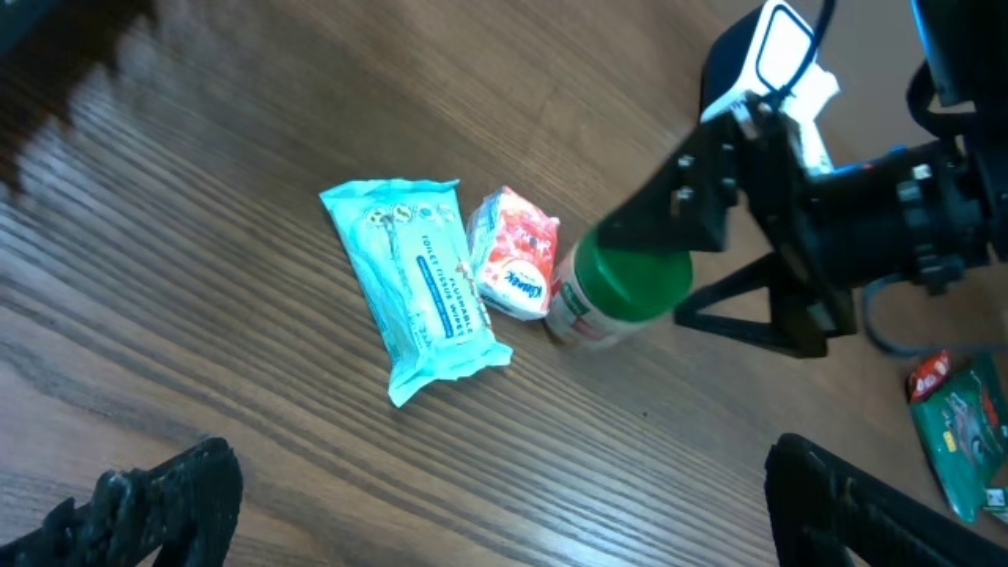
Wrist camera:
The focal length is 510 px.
Question: After a 180-degree roll of the camera about its lens axis, is the teal wipes pack seen at (x=397, y=218) pictured to the left or right of the green-lidded jar seen at (x=618, y=289)?
A) left
B) right
Answer: B) right

Question: Scanning the picture left to right like English text, which would you reach first, the green-lidded jar seen at (x=618, y=289) or the teal wipes pack seen at (x=397, y=218)?
A) the teal wipes pack
B) the green-lidded jar
Answer: A) the teal wipes pack

